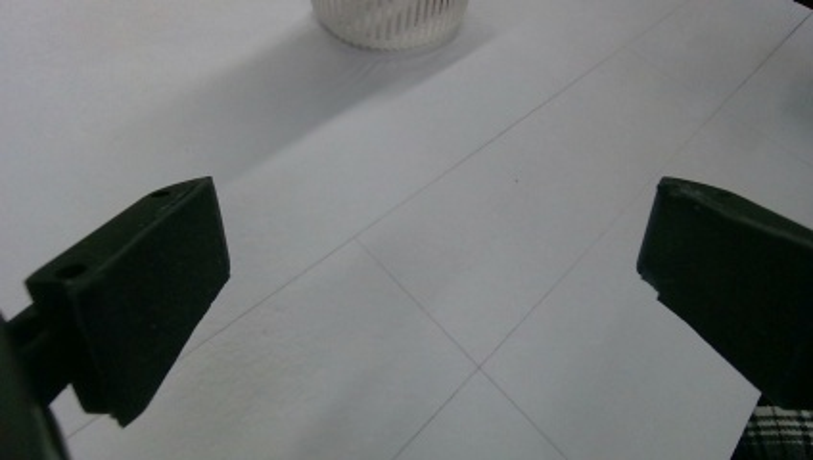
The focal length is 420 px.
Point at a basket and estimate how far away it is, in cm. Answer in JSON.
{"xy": [390, 22], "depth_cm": 28.8}
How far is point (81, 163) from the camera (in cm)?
22.7
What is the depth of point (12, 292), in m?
0.187
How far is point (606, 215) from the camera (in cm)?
26.0
